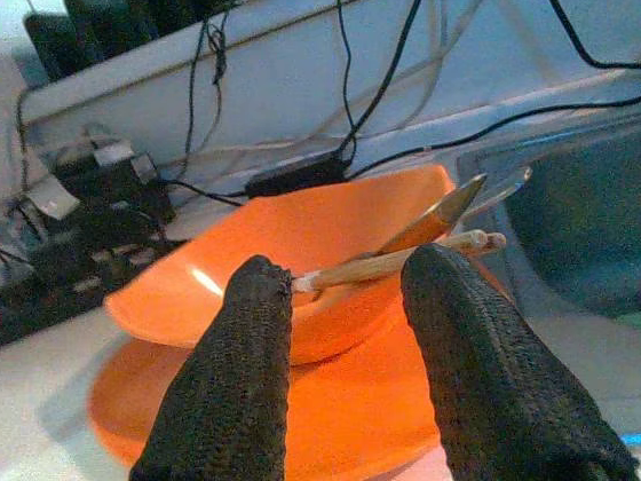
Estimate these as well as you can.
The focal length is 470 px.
Find the distance between pixel (x=37, y=330) and the camera.
Options: 44 cm | 23 cm
=> 44 cm
distance from the metal fork at pixel (x=450, y=206) to pixel (x=356, y=99)?
Options: 41 cm | 155 cm | 79 cm
=> 41 cm
What's the additional depth of pixel (x=520, y=45) compared with pixel (x=80, y=334)?
Options: 12 cm | 20 cm | 35 cm | 7 cm
=> 12 cm
Checking: how far is pixel (x=356, y=99) from my camera right now?
Options: 57 cm | 34 cm | 20 cm
=> 57 cm
Give me the depth of the metal fork at pixel (x=450, y=206).
Options: 20 cm | 10 cm
=> 20 cm
When you look at this picture and think about how far things are from the camera, which would you say is nearer, pixel (x=159, y=304) or pixel (x=310, y=206)?
Options: pixel (x=310, y=206) | pixel (x=159, y=304)
=> pixel (x=159, y=304)
please estimate depth for pixel (x=29, y=465)
Options: 37 cm | 25 cm
=> 25 cm
